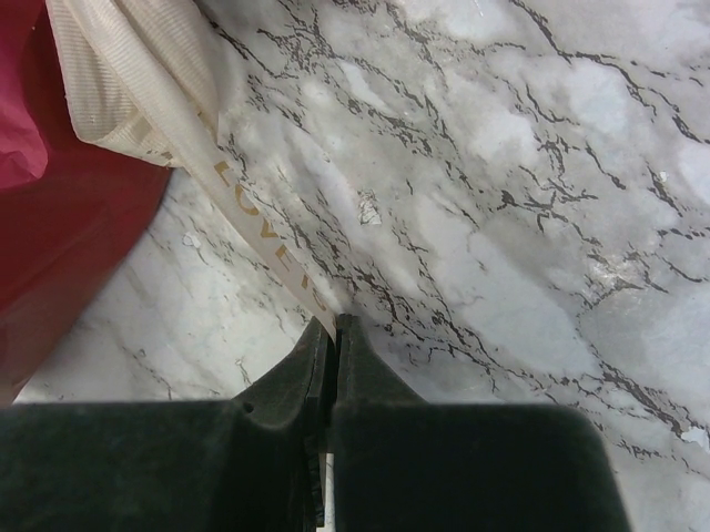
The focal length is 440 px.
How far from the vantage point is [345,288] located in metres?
0.150

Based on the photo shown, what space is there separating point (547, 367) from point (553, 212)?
0.050 metres

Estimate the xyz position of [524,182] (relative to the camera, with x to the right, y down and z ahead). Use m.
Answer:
(0.049, -0.026, 0.127)

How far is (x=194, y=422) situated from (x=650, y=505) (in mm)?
168

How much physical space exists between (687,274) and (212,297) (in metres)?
0.155

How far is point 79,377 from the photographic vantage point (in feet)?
0.637

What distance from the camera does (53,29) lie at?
0.341ft

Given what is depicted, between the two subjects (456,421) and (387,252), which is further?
(387,252)

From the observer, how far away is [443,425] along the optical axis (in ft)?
0.104

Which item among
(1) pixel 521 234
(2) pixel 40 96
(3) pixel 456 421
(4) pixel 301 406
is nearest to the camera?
(3) pixel 456 421

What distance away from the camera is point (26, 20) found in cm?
10.4

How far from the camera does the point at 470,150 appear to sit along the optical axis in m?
0.129

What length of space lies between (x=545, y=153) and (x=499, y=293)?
0.143 ft

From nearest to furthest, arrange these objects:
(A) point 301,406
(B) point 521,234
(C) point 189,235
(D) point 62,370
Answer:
(A) point 301,406 → (B) point 521,234 → (C) point 189,235 → (D) point 62,370

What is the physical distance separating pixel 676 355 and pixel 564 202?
0.057 meters

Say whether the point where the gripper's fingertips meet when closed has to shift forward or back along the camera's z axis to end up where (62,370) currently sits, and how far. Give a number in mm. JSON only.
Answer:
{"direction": "forward", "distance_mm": 47}

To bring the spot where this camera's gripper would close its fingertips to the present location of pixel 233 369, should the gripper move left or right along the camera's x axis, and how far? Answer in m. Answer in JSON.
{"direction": "left", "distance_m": 0.043}

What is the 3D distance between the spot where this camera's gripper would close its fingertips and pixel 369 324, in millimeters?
10

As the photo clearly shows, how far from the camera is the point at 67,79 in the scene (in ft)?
0.349

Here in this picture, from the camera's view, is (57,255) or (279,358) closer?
(57,255)

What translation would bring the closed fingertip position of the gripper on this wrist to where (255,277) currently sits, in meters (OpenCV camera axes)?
(-0.032, -0.016, 0.009)

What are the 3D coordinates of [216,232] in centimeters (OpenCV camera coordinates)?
(-5.1, -1.3, 15.8)

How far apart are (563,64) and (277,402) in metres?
0.114

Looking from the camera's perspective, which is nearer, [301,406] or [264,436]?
[264,436]

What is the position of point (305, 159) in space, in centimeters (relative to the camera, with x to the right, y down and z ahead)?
(-1.7, -3.6, 14.2)

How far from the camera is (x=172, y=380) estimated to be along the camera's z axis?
0.591ft

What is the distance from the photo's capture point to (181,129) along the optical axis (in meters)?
0.111
